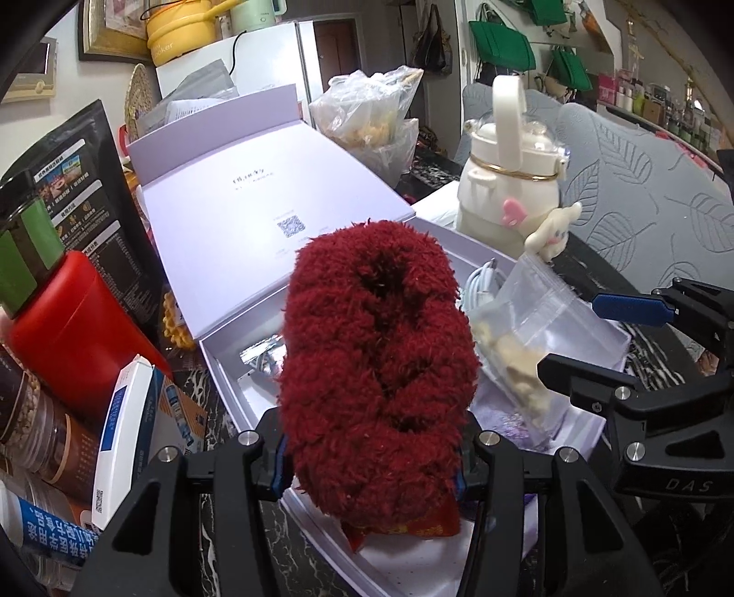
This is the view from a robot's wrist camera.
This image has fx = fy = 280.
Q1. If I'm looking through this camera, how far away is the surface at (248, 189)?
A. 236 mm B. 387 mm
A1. A

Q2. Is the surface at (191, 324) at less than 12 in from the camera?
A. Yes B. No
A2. A

